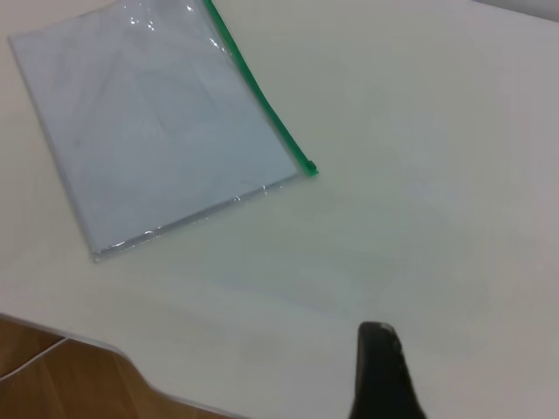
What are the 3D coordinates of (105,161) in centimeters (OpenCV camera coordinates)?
(-17.3, -5.3, 54.5)

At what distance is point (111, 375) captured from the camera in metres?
1.182

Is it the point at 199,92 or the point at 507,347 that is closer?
the point at 507,347

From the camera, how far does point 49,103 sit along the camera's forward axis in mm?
576

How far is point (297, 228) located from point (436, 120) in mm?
215

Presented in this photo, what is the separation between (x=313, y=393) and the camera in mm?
450

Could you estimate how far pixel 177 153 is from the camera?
0.557m

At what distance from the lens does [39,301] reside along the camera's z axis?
47.1 centimetres

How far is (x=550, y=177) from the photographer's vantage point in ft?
1.895

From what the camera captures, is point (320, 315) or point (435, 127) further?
point (435, 127)

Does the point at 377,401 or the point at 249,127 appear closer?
the point at 377,401

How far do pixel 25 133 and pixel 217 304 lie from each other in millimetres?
274

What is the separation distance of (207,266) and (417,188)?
0.234 m

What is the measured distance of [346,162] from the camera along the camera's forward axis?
1.864 feet

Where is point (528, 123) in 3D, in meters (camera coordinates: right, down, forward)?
(0.290, -0.104, 0.613)

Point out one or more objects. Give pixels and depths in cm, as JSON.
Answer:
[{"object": "bag", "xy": [167, 131], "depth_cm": 57.0}, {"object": "zipper", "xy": [257, 96], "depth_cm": 60.2}]

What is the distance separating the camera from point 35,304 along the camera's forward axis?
47.0 centimetres

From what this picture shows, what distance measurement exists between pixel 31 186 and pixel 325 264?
0.975 feet
